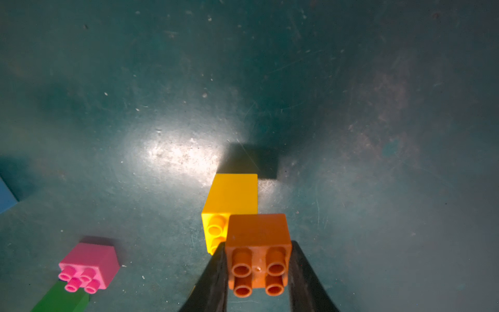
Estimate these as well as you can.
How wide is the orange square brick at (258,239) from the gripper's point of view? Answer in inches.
In reality, the orange square brick at (258,239) is 1.1 in wide.
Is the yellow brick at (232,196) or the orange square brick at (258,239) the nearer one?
The nearer to the camera, of the yellow brick at (232,196) and the orange square brick at (258,239), is the orange square brick.
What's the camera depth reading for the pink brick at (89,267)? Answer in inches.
The pink brick at (89,267) lies at roughly 5.9 in from the camera.
